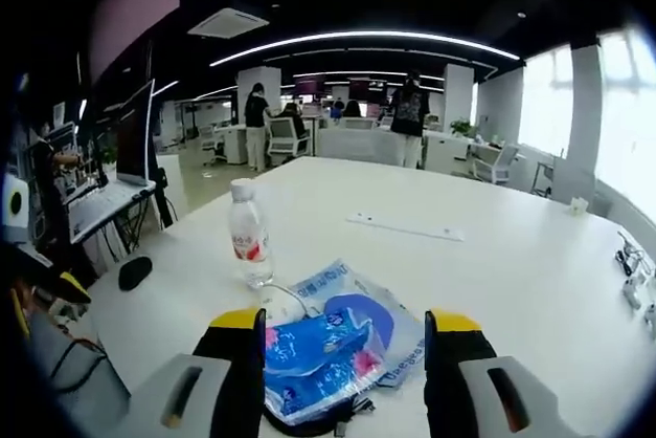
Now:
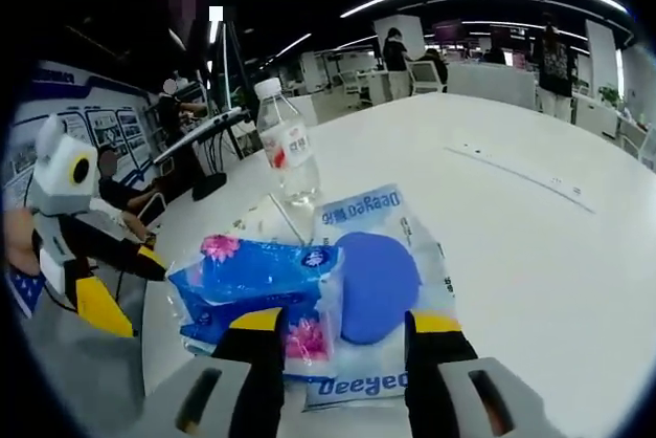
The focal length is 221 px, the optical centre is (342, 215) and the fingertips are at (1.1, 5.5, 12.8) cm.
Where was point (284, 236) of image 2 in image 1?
[299, 313]
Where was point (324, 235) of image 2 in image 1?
[310, 305]
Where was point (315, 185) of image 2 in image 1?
[273, 270]
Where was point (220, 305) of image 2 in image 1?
[309, 375]
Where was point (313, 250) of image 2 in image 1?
[331, 315]
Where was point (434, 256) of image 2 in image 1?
[387, 296]
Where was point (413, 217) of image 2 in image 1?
[362, 277]
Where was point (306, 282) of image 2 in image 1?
[352, 332]
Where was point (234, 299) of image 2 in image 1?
[323, 361]
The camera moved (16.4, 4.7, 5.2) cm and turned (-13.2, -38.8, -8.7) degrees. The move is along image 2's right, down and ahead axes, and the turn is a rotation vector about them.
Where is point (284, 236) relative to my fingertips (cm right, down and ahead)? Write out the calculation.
Same point in image 1: (299, 313)
Lens distortion: small
Corrected for the turn = (299, 313) rotated by (13.2, 38.8, 8.7) degrees = (444, 265)
Disparity in x = 444 - 284 = 160 px
Pixels from centre = 444 - 342 = 102 px
Depth = (focal length · move right - pixels from centre · move ahead) / disparity = (221 · 16.4 - 102 · 5.2) / 160 = (3624.4 - 530.4) / 160 = 3094 / 160 = 19.3 cm
Right of the camera ≈ -5.3 cm
Down from the camera ≈ 1.9 cm
From the fingertips = (right, down, depth) - fingertips = (-5.3, 1.9, 19.3) - (1.1, 5.5, 12.8) = (-6.4, -3.6, 6.5) cm
Between the fingers? no
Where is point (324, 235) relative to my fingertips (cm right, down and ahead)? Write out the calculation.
Same point in image 1: (310, 305)
Lens distortion: small
Corrected for the turn = (310, 305) rotated by (13.2, 38.8, 8.7) degrees = (458, 262)
Disparity in x = 458 - 324 = 134 px
Pixels from centre = 458 - 342 = 116 px
Depth = (focal length · move right - pixels from centre · move ahead) / disparity = (221 · 16.4 - 116 · 5.2) / 134 = (3624.4 - 603.2) / 134 = 3021.2 / 134 = 22.5 cm
Right of the camera = (x - centre x) · depth / focal length = (324 - 342) · 22.5 / 221 = -1.8 cm
Down from the camera = (y - centre y) · depth / focal length = (235 - 215) · 22.5 / 221 = 2.0 cm
From the fingertips = (right, down, depth) - fingertips = (-1.8, 2.0, 22.5) - (1.1, 5.5, 12.8) = (-2.9, -3.5, 9.7) cm
Between the fingers? no
